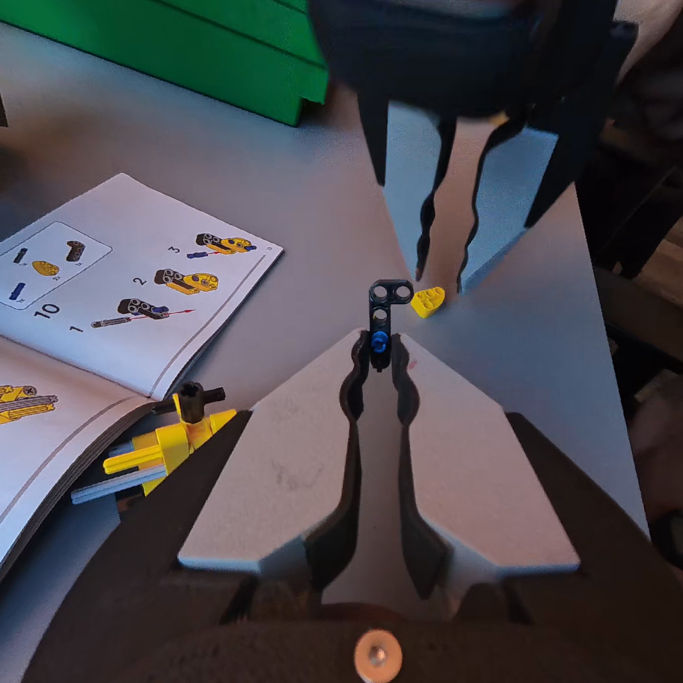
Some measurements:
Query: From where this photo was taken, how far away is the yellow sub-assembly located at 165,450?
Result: Approximately 131 millimetres
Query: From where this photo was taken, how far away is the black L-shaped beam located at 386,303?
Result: Approximately 140 millimetres
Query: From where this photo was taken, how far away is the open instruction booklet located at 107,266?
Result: Approximately 214 millimetres
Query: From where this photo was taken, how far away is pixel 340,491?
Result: Approximately 74 millimetres
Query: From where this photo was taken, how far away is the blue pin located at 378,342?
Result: Approximately 140 millimetres
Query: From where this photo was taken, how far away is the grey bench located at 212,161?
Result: Approximately 294 millimetres
